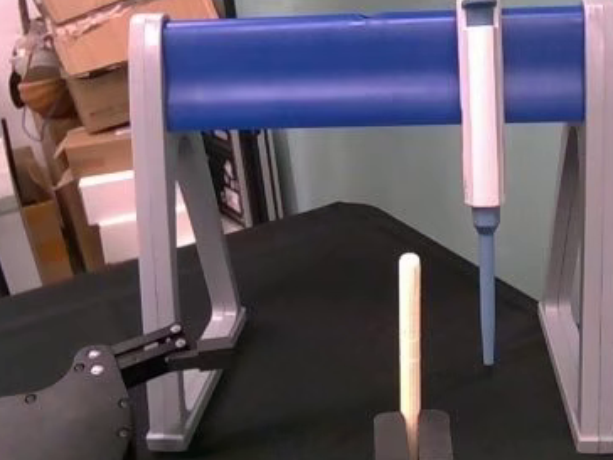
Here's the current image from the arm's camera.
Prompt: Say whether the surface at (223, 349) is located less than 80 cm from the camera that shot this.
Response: yes

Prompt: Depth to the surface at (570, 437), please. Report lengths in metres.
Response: 0.427 m

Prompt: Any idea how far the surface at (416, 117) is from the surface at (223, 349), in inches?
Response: 6.9 in

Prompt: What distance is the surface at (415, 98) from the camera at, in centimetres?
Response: 39.2 cm

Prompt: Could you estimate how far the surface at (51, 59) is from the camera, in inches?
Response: 74.7 in

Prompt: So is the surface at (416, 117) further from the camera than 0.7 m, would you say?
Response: no

